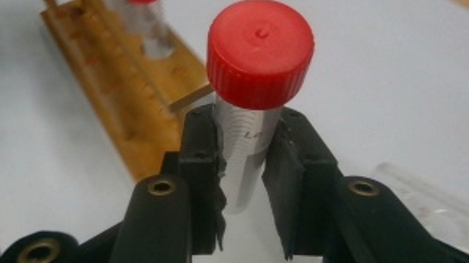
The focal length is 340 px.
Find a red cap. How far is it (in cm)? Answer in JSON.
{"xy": [262, 35], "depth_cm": 5.4}
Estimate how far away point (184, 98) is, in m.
0.20
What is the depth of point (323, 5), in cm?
38.8
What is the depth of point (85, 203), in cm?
24.8
